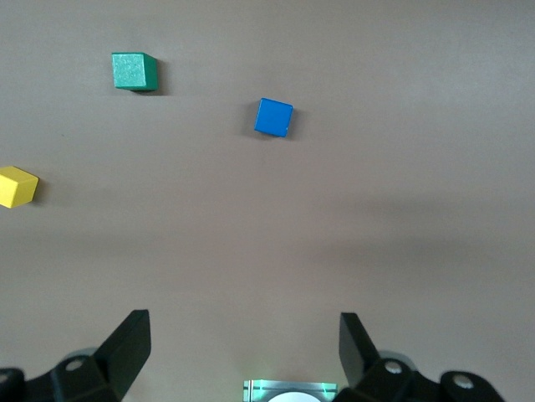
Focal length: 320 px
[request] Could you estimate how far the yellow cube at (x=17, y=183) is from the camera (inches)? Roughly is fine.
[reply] 20 inches
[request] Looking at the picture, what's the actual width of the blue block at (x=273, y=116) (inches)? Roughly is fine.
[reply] 2 inches
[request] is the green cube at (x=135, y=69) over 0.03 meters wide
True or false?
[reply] true
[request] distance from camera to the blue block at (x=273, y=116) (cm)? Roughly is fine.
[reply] 49 centimeters
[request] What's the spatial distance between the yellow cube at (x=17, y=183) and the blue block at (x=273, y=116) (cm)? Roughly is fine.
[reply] 43 centimeters
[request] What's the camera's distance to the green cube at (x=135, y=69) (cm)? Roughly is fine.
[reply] 47 centimeters
